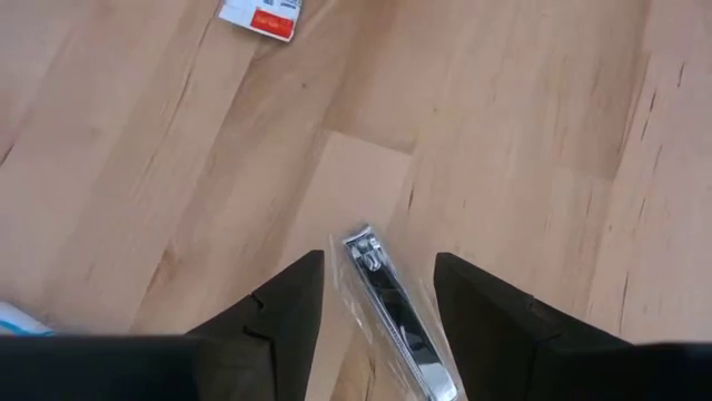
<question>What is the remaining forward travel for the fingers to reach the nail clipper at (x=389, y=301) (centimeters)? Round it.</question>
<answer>3</answer>
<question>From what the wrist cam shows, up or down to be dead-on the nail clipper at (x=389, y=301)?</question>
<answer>down</answer>
